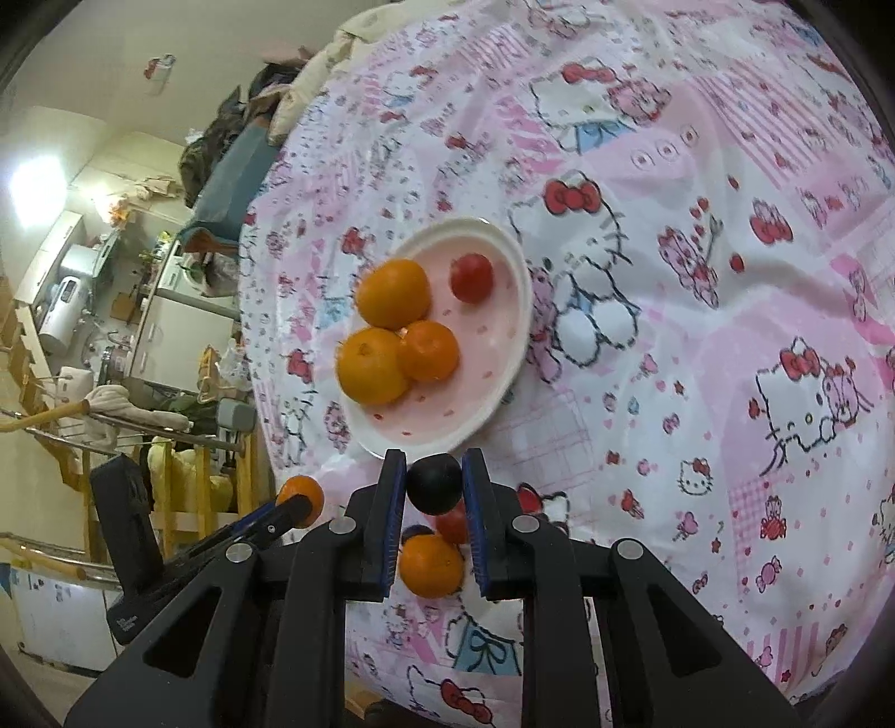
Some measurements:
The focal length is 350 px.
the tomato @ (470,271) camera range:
9.3 inches
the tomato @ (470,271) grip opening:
1.2 inches
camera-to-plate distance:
9.8 inches
